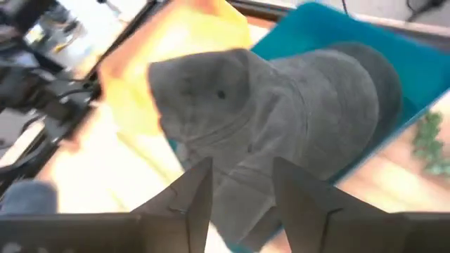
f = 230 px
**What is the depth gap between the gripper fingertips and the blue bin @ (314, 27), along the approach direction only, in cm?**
22.5

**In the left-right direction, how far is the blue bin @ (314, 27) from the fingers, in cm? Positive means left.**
-10.6

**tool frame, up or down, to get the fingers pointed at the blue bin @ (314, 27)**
up

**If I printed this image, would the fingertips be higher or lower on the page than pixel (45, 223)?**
higher

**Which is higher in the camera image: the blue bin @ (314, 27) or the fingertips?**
the blue bin @ (314, 27)

